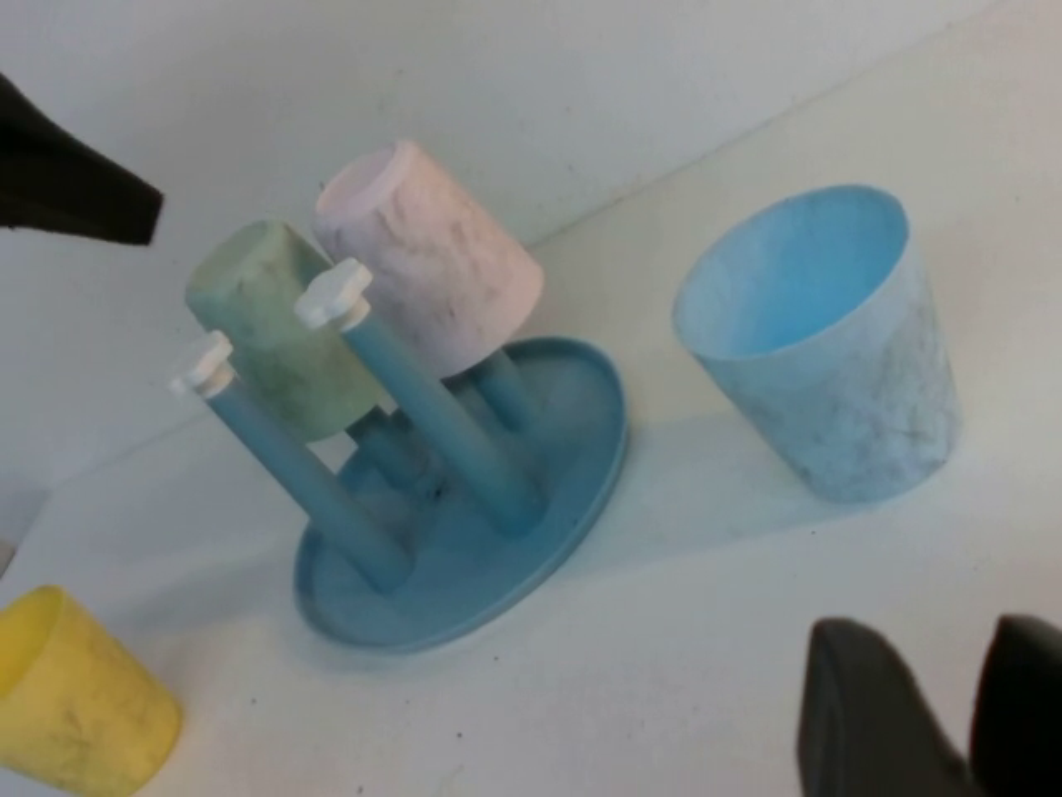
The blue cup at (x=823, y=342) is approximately 71 millimetres in width.
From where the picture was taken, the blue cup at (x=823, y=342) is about 301 millimetres away.
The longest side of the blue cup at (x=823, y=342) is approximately 109 millimetres.
